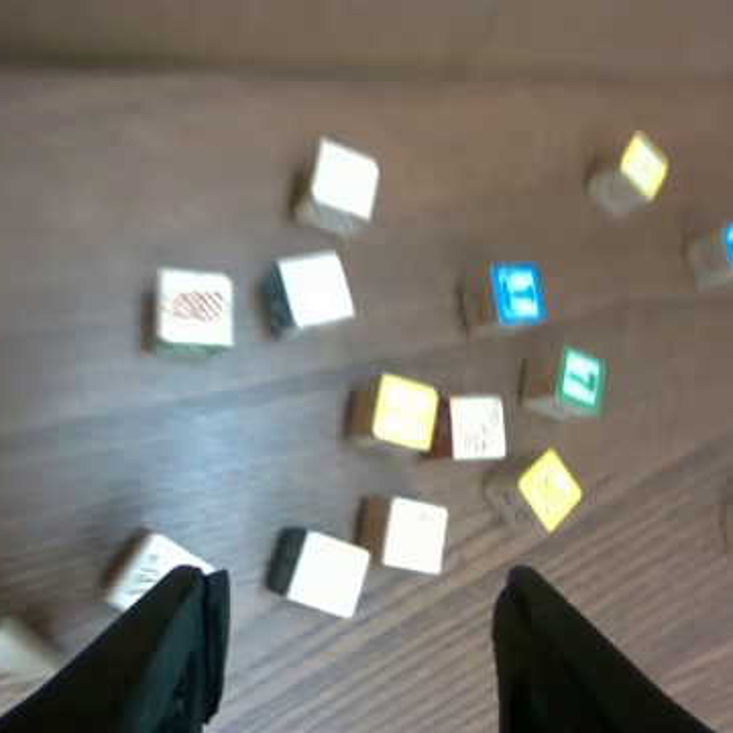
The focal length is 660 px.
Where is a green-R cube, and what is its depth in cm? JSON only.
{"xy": [560, 389], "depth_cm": 34.9}
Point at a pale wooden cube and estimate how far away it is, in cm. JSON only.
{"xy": [320, 562], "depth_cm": 28.4}
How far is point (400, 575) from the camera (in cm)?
33.0
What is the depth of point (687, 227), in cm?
45.4
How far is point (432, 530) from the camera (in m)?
0.307
